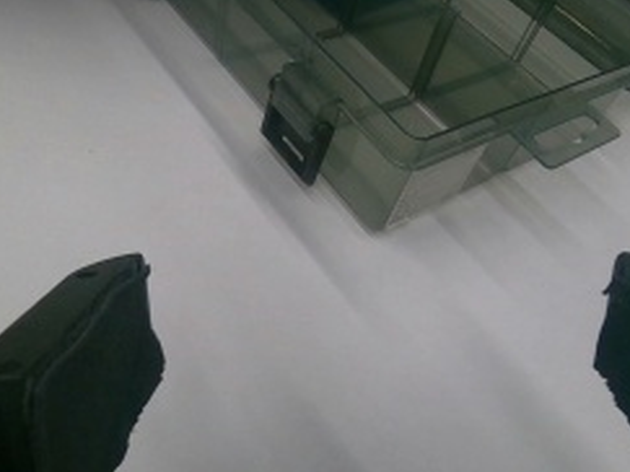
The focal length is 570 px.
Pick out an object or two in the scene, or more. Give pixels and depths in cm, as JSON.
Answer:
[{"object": "box", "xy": [452, 79], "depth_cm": 20.9}]

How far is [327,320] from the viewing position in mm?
159

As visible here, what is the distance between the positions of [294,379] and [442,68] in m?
0.130

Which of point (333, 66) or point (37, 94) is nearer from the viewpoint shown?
point (333, 66)

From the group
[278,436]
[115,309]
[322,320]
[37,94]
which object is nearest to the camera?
[115,309]

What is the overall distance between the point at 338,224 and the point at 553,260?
0.248 ft

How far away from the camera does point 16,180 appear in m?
0.167

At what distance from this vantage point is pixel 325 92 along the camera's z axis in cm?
16.4

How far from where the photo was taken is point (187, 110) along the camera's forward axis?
200 millimetres

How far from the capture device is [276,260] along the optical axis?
0.168 metres

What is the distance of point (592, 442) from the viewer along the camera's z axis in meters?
0.152

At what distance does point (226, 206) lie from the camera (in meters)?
0.177

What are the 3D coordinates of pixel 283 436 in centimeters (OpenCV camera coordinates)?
(-0.7, 4.9, 13.6)

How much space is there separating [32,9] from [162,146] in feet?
0.285

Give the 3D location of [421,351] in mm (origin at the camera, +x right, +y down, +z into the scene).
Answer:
(30, 33, 159)

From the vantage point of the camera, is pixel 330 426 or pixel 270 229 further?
pixel 270 229

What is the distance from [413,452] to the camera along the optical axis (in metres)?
0.140

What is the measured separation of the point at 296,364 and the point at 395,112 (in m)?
0.115
